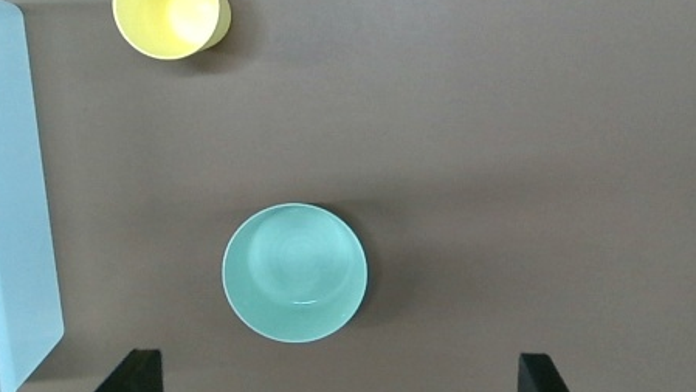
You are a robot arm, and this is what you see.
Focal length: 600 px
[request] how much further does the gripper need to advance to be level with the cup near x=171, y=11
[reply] Approximately 36 cm.
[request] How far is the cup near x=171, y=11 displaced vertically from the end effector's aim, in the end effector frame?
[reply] 14 cm up.
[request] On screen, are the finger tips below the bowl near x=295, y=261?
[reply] Yes.
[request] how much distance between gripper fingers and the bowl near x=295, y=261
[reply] Approximately 39 cm.
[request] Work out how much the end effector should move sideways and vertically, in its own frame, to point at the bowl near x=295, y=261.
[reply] 7 cm to the left / 9 cm down.
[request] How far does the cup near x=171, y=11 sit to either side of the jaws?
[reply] 17 cm to the left.
